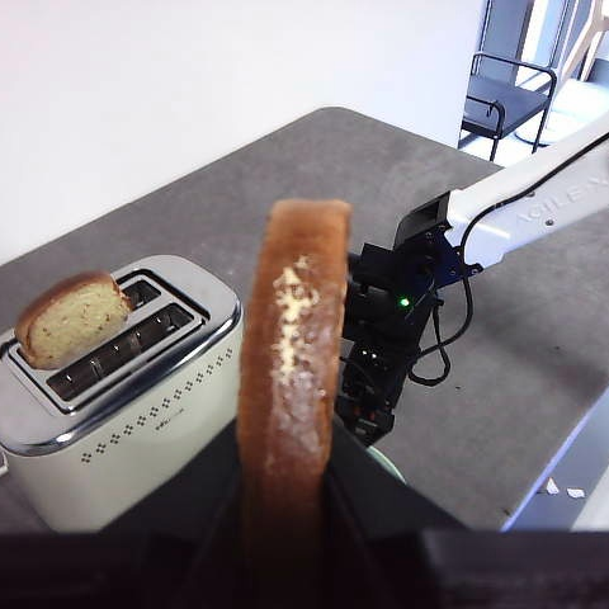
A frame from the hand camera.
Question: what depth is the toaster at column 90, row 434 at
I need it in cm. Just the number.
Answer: 46.8

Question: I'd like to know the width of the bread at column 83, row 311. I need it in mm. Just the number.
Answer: 65

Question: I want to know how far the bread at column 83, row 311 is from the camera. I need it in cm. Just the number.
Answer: 53.3

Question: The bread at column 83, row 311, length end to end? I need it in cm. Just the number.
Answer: 10.0

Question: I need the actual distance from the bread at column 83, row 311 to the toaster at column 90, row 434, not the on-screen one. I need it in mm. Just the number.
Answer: 122

